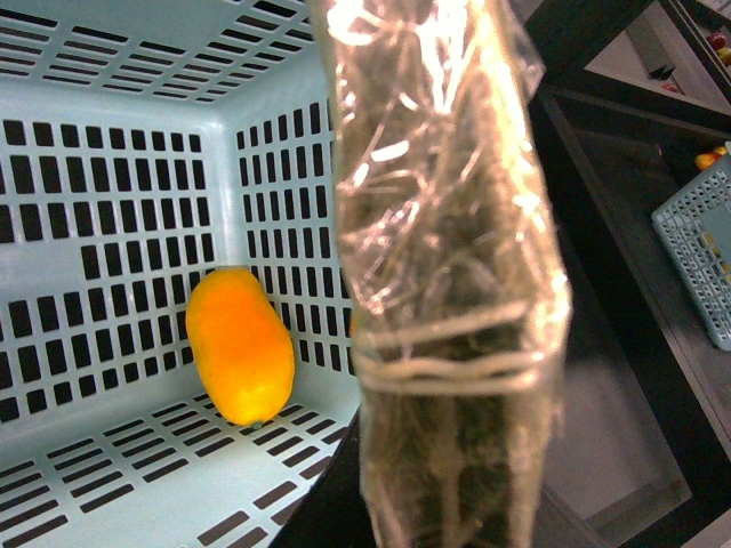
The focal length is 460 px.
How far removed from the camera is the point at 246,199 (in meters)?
0.33

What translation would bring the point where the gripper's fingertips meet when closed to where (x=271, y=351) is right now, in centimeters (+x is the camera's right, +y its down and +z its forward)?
(-7.1, 2.7, 19.2)

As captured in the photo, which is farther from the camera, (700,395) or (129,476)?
(700,395)

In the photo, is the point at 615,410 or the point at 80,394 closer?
the point at 80,394

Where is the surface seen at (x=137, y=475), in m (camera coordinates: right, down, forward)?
(-0.122, 0.105, 0.243)

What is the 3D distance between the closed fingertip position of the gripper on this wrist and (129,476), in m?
0.21

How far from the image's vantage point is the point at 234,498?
0.748 feet

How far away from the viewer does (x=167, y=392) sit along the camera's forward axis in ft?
1.04

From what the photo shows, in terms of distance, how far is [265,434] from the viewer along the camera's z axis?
0.28 meters

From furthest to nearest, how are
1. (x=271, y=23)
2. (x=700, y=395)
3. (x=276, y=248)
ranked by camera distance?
(x=700, y=395) → (x=276, y=248) → (x=271, y=23)

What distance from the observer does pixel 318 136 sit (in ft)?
0.88

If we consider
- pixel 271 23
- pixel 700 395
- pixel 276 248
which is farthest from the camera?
pixel 700 395

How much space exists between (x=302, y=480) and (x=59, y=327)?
7.01 inches

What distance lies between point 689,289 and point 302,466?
105.0cm

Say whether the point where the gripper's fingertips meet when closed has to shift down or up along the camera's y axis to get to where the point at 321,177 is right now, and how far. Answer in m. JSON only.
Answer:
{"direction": "up", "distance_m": 0.080}

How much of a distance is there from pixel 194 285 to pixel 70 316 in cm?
7.9

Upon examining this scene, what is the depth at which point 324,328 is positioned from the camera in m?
0.30

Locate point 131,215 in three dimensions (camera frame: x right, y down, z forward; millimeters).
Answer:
(-155, -43, 301)

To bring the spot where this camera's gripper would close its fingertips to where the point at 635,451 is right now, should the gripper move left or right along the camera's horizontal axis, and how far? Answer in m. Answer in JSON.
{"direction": "right", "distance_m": 0.409}

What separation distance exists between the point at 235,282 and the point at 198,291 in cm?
2.7

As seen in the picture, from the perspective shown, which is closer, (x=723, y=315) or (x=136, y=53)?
(x=136, y=53)

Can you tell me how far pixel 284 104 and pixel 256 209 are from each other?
7.7 cm

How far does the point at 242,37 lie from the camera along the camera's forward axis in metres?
0.23

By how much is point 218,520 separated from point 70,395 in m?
0.14

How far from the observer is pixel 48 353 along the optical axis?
27.7 centimetres

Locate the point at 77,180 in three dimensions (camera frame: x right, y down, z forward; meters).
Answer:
(-0.178, -0.061, 0.279)

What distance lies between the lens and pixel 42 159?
266 mm
